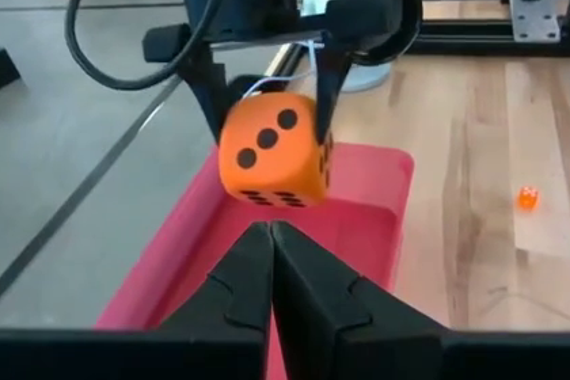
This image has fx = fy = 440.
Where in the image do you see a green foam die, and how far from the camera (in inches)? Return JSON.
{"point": null, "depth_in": null}

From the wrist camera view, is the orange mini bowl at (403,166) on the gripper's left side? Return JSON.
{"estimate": null}

